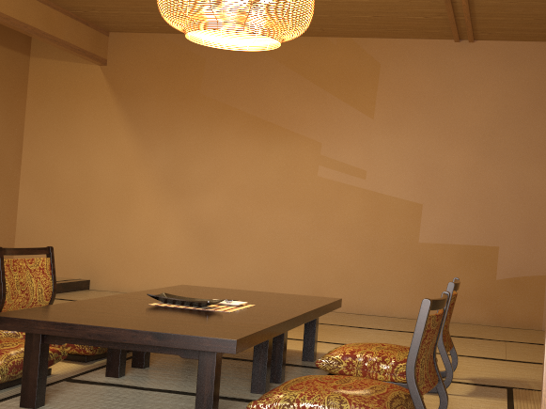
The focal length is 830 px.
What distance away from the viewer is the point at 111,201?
8.14m

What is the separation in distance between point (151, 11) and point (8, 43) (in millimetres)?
1695

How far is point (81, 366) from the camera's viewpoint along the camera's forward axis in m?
4.22

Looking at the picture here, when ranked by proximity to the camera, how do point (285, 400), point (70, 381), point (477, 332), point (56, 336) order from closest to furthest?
point (285, 400), point (56, 336), point (70, 381), point (477, 332)

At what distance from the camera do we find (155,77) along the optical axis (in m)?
8.07

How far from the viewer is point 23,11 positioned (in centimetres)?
682

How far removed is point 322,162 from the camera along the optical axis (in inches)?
299

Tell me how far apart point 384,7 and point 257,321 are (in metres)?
3.66

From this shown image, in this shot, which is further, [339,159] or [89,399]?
[339,159]

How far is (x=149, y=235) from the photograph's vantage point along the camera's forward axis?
8.02m

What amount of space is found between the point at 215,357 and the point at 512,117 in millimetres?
4848

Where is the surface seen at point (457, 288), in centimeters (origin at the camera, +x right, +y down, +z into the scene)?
(93, 42, 415)

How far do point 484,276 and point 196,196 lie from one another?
108 inches

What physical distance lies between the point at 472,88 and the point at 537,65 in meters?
0.59

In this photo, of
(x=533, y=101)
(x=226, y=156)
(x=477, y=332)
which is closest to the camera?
(x=477, y=332)

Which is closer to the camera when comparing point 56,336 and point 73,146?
point 56,336

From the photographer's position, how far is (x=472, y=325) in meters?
7.07

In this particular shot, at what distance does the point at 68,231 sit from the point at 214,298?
4203 mm

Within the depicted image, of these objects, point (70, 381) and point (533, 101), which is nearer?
point (70, 381)

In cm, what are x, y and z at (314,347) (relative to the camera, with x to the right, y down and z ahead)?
(24, 81, 473)

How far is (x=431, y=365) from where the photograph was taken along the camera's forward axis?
3199 millimetres

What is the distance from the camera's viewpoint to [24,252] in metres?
4.77

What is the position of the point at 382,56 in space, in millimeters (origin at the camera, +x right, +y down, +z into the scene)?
(988, -1337, 7486)
